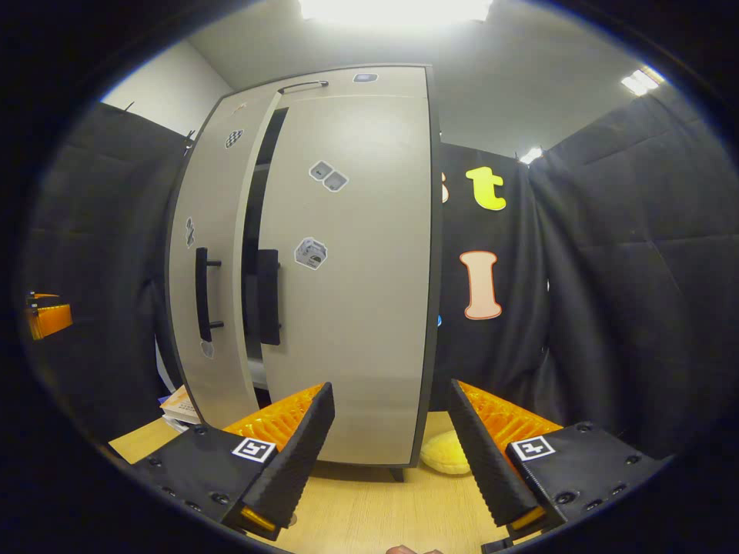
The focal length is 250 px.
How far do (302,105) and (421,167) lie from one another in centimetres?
21.4

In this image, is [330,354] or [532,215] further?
[532,215]

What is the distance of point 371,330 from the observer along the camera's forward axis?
0.293 metres

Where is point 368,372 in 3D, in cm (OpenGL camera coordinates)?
(-0.3, -14.0, -29.7)

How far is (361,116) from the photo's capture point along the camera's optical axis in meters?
0.275

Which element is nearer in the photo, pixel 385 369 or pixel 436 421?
pixel 385 369

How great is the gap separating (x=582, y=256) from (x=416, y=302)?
2.280ft

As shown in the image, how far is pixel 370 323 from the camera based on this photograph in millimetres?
292

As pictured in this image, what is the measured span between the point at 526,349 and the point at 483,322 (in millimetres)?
229

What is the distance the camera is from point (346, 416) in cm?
30.4

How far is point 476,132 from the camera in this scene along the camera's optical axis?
97.7 centimetres

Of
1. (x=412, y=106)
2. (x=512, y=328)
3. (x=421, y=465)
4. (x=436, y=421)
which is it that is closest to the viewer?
(x=412, y=106)

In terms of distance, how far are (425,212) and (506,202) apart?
0.834 metres

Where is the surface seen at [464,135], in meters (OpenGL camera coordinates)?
(0.456, 0.819, -0.973)

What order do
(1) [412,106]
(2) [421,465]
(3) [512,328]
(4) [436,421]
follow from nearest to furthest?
(1) [412,106], (2) [421,465], (4) [436,421], (3) [512,328]

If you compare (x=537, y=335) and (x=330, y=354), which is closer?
(x=330, y=354)

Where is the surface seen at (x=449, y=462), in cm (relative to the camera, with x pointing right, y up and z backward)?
(16.4, -46.5, -36.9)

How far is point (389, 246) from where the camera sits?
28.6cm

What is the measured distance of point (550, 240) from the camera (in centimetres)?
74.9

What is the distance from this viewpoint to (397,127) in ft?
0.909

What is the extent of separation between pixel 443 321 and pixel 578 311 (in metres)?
0.478

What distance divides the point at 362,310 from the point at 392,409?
6.91 inches

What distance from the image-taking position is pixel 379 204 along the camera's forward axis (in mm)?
282
